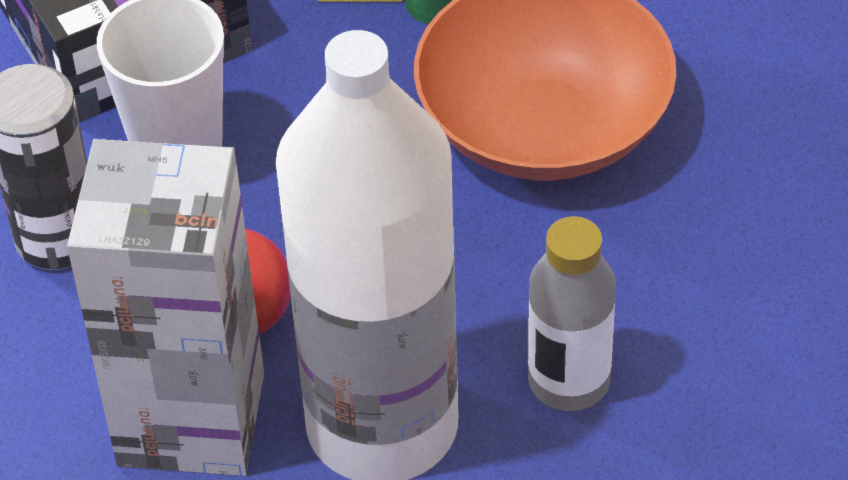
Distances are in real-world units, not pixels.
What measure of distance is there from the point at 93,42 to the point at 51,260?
0.141 meters

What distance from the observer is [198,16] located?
1490 mm

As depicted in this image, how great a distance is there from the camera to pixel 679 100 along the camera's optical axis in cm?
157.8

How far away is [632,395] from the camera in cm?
143.9

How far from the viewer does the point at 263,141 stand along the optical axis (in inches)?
61.65

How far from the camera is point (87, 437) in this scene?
1.431 meters

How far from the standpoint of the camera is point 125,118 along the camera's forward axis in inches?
58.63

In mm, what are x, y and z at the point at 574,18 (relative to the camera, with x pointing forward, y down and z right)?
(1587, -141, 96)

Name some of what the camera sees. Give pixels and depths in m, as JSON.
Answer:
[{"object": "bottle", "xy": [371, 269], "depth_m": 1.250}, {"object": "bowl", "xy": [545, 82], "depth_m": 1.585}]

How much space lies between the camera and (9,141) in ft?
4.626

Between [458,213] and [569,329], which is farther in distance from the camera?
[458,213]

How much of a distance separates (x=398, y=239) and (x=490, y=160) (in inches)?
10.26

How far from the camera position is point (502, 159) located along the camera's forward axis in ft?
4.872

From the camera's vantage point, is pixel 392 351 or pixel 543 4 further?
pixel 543 4

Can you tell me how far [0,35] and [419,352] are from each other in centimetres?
45.5

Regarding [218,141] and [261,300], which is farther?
[218,141]

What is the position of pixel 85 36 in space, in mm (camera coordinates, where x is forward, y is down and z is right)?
(1526, -125, -207)

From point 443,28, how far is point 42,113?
0.283m
